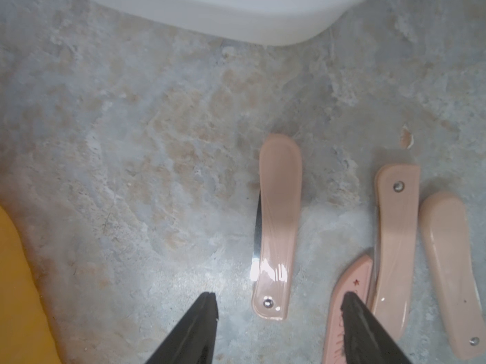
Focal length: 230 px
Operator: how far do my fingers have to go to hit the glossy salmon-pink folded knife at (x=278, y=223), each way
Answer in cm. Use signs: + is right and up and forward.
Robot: -0.1, 0.5, 3.9
